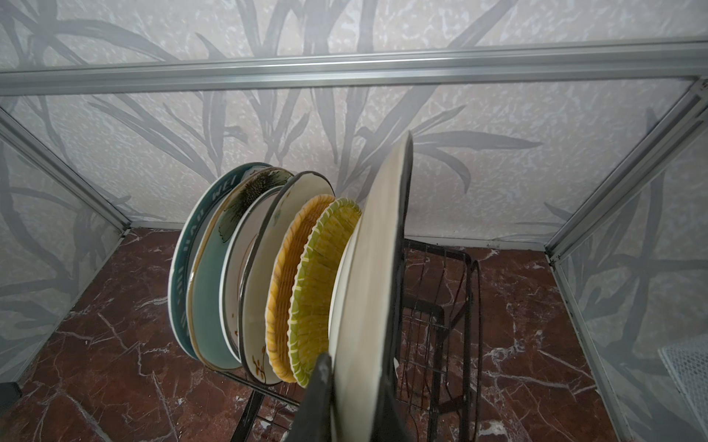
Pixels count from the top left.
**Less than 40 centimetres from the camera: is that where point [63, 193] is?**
no

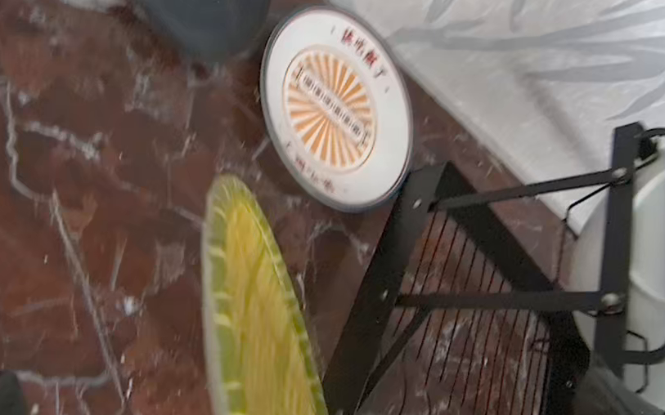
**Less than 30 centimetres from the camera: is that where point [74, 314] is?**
no

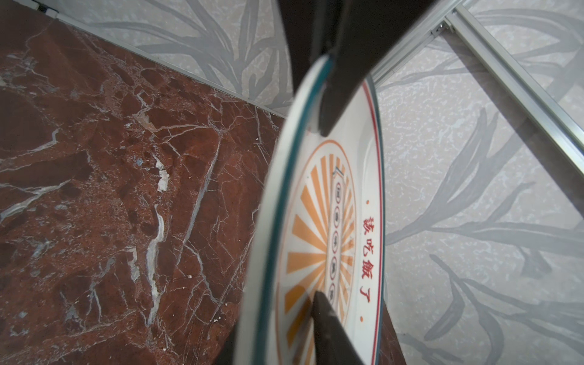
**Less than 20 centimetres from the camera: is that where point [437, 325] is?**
no

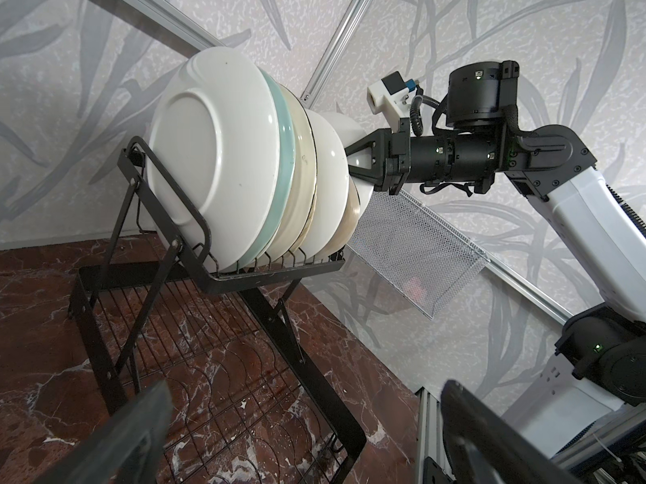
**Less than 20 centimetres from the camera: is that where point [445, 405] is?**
yes

